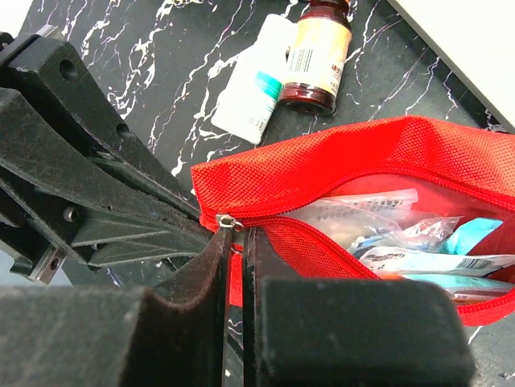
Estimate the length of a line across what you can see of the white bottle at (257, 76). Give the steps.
True size ≈ 10.0 cm
Opposite edges: (232, 134), (284, 18)
Apparent size = √((284 − 232)² + (134 − 18)²) = 127 px
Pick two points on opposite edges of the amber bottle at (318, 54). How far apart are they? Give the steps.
True size ≈ 4.0 cm
Opposite edges: (291, 48), (344, 60)
Apparent size = √((344 − 291)² + (60 − 48)²) = 54 px
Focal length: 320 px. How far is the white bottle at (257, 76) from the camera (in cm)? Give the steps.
Distance = focal length × true size / apparent size = 320 × 10.0 / 127 = 25.2 cm
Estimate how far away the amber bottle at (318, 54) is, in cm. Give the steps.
Distance = focal length × true size / apparent size = 320 × 4.0 / 54 = 23.7 cm
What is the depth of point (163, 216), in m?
0.151
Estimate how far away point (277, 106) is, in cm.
28.5
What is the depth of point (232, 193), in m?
0.131
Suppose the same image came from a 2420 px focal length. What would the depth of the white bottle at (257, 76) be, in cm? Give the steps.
Distance = focal length × true size / apparent size = 2420 × 10.0 / 127 = 190.6 cm
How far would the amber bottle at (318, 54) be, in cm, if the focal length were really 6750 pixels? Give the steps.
Distance = focal length × true size / apparent size = 6750 × 4.0 / 54 = 500.0 cm
